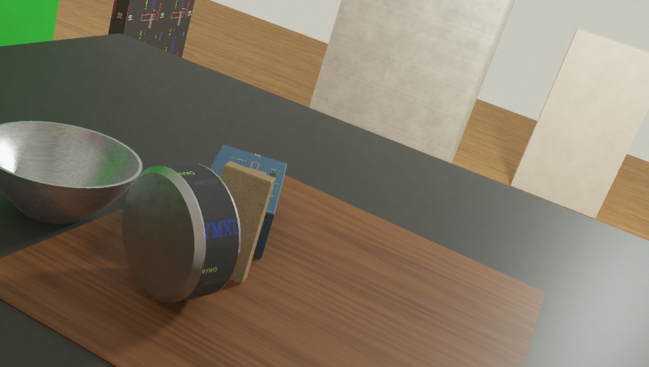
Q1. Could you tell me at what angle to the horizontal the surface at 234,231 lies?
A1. 62 degrees.

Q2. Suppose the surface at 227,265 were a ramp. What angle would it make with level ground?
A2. 90 degrees.

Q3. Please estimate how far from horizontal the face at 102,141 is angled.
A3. 71 degrees.

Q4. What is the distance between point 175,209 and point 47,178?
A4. 7 inches.

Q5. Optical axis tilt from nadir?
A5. 69 degrees.

